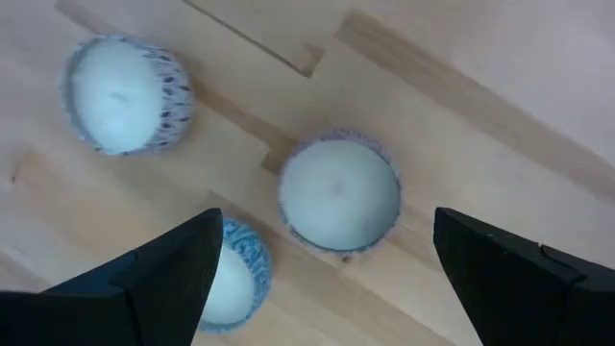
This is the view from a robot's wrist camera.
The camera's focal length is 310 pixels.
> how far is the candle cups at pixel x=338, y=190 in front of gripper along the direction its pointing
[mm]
44
